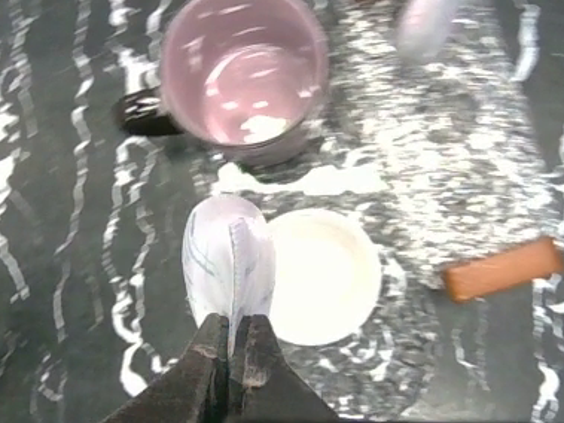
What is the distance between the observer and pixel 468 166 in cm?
40.9

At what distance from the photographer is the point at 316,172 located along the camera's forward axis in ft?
1.37

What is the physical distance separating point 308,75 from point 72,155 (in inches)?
6.75

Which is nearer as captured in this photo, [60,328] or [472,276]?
[472,276]

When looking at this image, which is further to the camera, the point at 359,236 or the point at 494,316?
the point at 494,316

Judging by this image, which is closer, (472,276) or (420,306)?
(472,276)

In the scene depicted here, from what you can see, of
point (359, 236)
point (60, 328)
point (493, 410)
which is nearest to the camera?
point (359, 236)

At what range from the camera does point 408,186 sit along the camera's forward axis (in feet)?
1.35

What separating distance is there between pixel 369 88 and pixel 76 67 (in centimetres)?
19.7

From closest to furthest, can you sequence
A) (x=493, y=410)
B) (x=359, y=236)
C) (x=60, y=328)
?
(x=359, y=236), (x=493, y=410), (x=60, y=328)

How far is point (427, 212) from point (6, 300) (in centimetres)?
28.9

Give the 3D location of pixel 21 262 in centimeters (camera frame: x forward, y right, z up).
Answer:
(43.6, -17.8, -3.5)

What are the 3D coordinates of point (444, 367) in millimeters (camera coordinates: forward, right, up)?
(404, 102, -99)

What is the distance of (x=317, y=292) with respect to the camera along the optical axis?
332 mm

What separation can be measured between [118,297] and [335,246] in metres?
0.17

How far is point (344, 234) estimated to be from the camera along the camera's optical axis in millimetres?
326

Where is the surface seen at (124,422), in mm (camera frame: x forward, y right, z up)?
(82, -21, -27)

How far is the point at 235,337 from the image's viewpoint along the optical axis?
123 millimetres

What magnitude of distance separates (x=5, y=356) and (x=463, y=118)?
343 mm

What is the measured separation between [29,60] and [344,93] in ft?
0.71

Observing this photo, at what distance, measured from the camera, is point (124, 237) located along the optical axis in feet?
1.41

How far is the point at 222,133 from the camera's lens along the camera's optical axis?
0.41 metres

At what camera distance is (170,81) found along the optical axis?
342mm
